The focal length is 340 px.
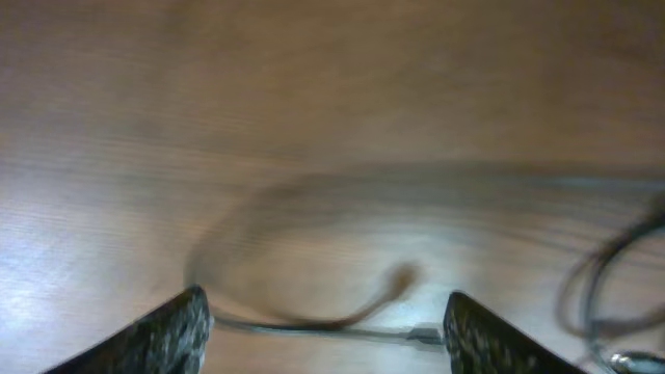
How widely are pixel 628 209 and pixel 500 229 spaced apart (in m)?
0.08

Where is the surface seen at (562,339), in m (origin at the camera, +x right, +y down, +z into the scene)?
(0.161, 0.107, 0.234)

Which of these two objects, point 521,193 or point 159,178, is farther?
point 521,193

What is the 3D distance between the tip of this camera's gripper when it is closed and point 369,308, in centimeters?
12.2

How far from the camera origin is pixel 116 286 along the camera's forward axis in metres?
0.18

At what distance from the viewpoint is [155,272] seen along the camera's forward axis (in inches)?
7.26

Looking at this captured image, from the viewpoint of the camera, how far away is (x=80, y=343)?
19.5 centimetres

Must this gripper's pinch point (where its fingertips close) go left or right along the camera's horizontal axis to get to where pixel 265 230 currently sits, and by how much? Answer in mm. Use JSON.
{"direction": "left", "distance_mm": 36}

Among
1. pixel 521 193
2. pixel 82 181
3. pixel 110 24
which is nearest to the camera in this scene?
pixel 110 24

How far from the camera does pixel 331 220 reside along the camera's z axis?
7.27 inches

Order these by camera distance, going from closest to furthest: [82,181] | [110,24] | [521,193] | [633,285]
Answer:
[110,24] → [82,181] → [521,193] → [633,285]

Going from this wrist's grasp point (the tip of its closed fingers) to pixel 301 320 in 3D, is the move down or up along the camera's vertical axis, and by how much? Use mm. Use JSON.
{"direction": "down", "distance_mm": 47}

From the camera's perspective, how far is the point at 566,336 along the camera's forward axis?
23.4 centimetres

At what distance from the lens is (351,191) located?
18.0cm

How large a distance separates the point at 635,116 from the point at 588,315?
135mm

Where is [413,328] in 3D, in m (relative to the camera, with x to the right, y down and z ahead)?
(0.051, 0.091, 0.217)

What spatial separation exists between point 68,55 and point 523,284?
0.897ft

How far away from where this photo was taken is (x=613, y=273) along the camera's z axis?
0.22 meters

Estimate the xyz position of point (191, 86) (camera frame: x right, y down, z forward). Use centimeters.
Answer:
(-6.5, -4.6, 15.4)

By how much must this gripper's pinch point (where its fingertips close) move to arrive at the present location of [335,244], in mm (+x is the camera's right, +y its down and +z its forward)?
(2, -2, 95)

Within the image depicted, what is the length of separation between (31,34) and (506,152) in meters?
0.23

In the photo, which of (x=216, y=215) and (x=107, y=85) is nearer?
(x=107, y=85)

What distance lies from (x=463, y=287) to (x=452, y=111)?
11.0 centimetres

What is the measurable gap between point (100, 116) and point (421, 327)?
0.21m

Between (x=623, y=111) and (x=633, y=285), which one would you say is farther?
(x=633, y=285)

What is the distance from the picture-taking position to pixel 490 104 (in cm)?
17.2

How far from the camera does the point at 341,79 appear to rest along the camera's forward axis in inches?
6.31
